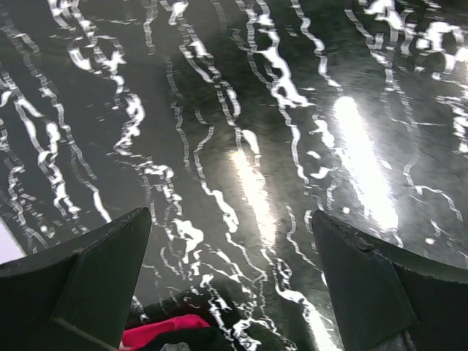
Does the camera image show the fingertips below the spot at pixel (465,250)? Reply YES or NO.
NO
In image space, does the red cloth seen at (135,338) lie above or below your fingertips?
below
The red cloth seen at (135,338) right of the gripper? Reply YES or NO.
NO
